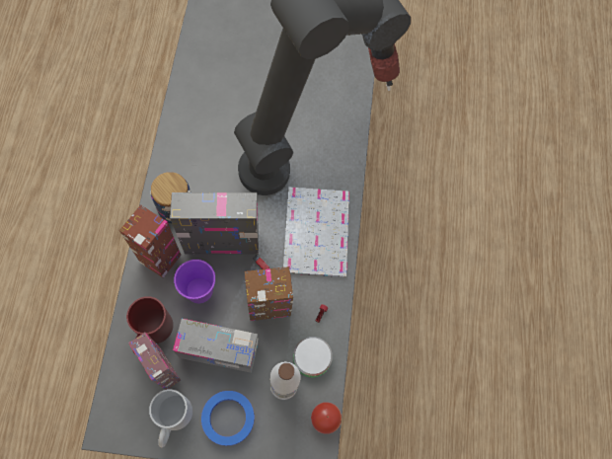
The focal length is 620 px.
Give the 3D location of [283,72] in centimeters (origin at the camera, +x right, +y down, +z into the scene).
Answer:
(-4.1, -28.8, 113.4)

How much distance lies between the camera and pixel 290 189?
1502mm

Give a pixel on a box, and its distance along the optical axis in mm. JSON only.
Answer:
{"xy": [215, 222], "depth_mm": 1256}

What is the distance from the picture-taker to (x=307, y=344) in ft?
4.424

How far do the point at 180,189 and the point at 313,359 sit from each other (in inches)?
18.80

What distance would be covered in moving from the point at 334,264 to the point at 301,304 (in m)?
0.121

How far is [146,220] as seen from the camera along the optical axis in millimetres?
1240

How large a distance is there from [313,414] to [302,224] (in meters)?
0.436

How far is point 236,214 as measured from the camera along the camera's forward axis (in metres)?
1.241

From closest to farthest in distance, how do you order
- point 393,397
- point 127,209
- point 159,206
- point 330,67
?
1. point 159,206
2. point 330,67
3. point 393,397
4. point 127,209

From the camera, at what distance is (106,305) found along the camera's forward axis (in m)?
2.249

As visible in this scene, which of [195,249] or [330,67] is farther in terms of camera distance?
[330,67]

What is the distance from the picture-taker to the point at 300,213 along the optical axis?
148.0 cm

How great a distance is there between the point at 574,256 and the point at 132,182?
1756 mm

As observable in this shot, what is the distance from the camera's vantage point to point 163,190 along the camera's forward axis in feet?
4.508

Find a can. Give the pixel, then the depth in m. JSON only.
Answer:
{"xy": [312, 356], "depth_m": 1.340}

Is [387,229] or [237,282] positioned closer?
[237,282]

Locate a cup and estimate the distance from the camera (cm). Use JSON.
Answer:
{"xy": [194, 280], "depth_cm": 141.7}

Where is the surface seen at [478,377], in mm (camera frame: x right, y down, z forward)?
(621, 534, 2230)

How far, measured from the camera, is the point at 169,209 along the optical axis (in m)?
1.380
